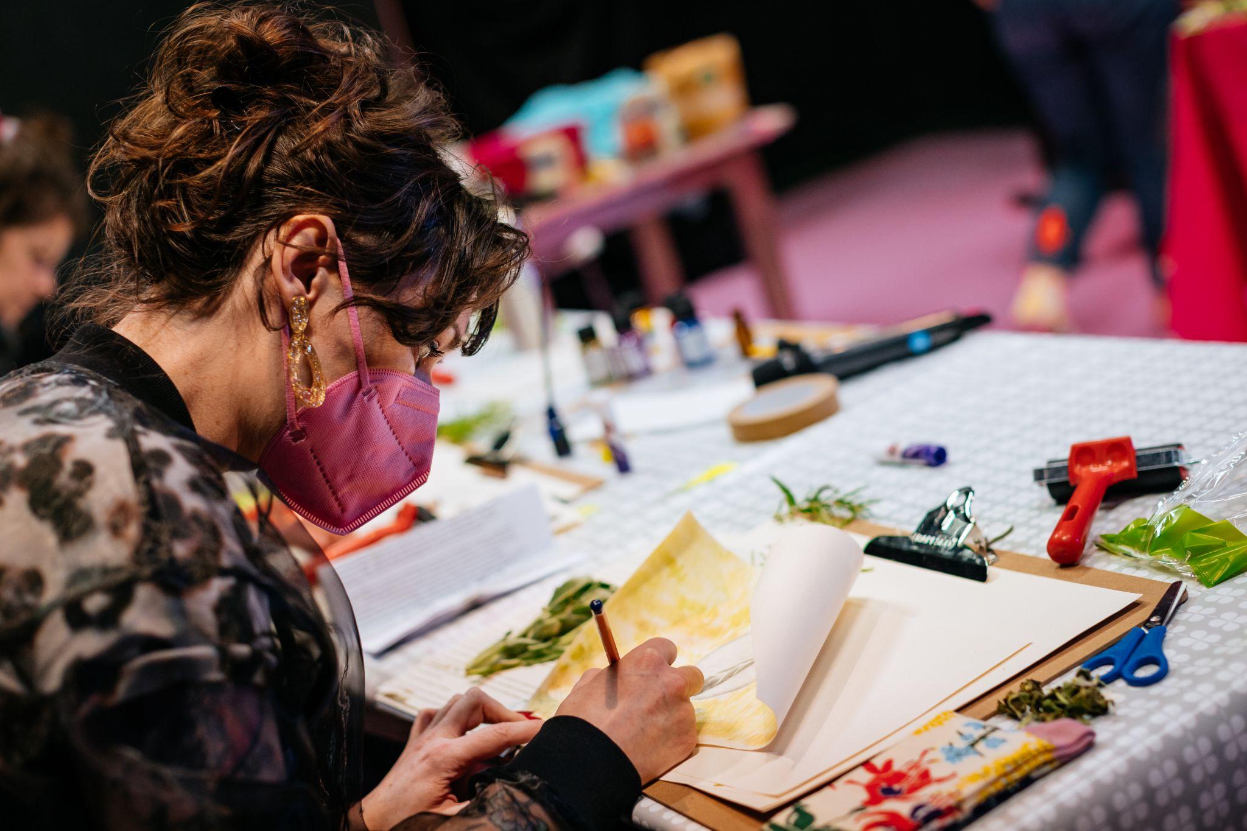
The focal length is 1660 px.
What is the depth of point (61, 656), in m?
0.75
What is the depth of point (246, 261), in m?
0.91
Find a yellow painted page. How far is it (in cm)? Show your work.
Position in the image: (687, 618)
Endpoints: (630, 578), (774, 735)
Span in pixels = sqrt((774 - 630)^2 + (735 - 578)^2) = 213 px
Real span ≈ 13.1 cm
Distance from the camera = focal length * real span / span in pixels = 1660 * 13.1 / 213 = 102.1 cm
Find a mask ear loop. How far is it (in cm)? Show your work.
Position in the image: (354, 330)
Endpoints: (340, 248), (368, 396)
Span in pixels = sqrt((368 - 340)^2 + (396 - 248)^2) = 151 px
Real span ≈ 8.6 cm
Distance from the camera = focal length * real span / span in pixels = 1660 * 8.6 / 151 = 94.5 cm
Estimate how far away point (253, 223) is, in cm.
91.1
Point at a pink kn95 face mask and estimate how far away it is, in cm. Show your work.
Position in the image: (354, 441)
Endpoints: (312, 521), (389, 371)
Span in pixels = sqrt((389 - 312)^2 + (521 - 371)^2) = 169 px
Real span ≈ 9.9 cm
Distance from the camera = focal length * real span / span in pixels = 1660 * 9.9 / 169 = 97.2 cm
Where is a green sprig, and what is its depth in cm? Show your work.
Position in the image: (544, 629)
Endpoints: (468, 674), (609, 583)
Span in pixels = sqrt((609 - 468)^2 + (674 - 583)^2) = 168 px
Real span ≈ 10.9 cm
Distance from the camera = focal length * real span / span in pixels = 1660 * 10.9 / 168 = 107.7 cm
